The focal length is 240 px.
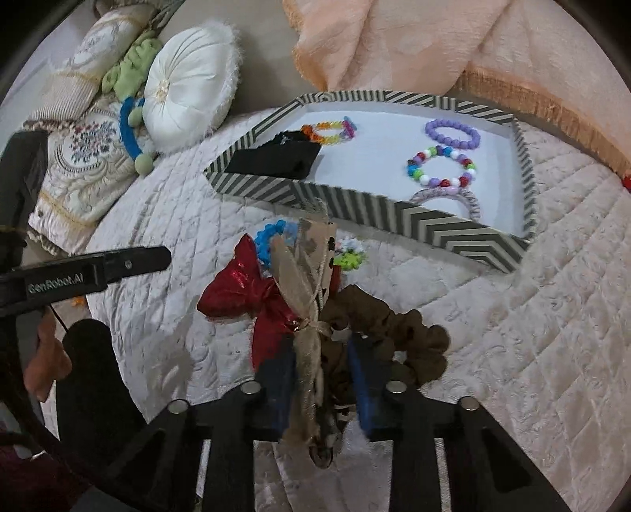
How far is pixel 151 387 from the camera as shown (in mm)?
160

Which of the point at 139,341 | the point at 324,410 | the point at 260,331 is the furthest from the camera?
the point at 139,341

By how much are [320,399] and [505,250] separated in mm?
134

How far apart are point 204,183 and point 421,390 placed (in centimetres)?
36.5

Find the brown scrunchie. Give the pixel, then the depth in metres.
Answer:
(398, 339), 0.112 metres

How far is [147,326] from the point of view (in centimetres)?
19.4

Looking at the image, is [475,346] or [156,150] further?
[156,150]

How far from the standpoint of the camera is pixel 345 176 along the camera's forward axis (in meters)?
0.22

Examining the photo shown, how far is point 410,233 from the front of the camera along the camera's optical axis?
16.0 centimetres

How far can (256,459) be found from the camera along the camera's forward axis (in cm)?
11.2

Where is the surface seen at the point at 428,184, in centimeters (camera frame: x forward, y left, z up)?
(18.5, -9.6, 8.2)

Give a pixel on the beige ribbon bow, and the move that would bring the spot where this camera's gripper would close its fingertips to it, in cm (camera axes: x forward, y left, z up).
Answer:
(308, 315), offset (-1.4, 0.5, 1.9)

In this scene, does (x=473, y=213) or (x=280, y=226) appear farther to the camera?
(x=280, y=226)

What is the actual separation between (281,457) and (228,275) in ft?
0.42

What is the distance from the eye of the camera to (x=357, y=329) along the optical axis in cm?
11.7

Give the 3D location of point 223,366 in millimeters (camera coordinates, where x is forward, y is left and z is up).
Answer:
(151, 65, -60)

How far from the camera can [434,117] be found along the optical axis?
0.800ft

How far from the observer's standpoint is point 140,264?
13.1 cm

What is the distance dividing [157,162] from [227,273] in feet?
2.03
